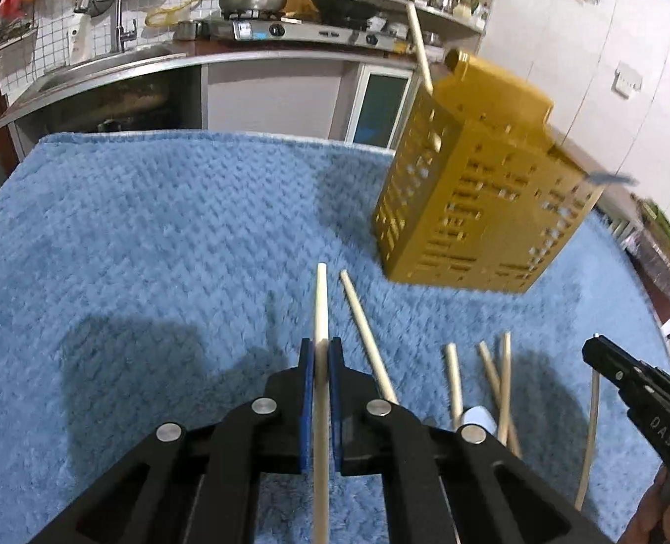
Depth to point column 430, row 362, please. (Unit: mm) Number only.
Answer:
187
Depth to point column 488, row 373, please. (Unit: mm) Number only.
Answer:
187
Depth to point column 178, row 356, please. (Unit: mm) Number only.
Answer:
153
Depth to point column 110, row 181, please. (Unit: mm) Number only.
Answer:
230
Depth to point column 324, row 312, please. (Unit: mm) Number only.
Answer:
138
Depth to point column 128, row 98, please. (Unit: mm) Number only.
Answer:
622
